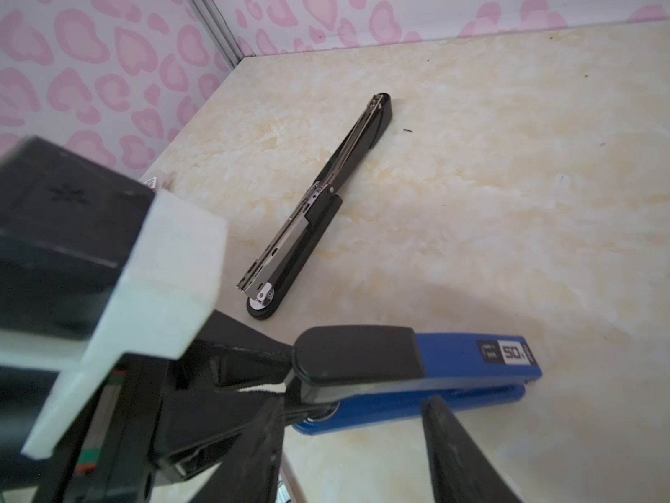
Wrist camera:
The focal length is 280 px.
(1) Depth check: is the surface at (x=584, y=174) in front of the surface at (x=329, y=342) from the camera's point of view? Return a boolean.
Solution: False
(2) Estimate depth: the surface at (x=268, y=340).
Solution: 14.7 centimetres
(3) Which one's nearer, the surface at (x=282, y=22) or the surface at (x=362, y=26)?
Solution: The surface at (x=362, y=26)
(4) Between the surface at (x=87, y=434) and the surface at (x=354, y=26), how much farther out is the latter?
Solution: 39.5 centimetres
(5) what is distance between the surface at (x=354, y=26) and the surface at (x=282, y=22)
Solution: 16.3 centimetres
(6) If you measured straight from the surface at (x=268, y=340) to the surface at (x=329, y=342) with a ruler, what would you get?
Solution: 3.5 centimetres
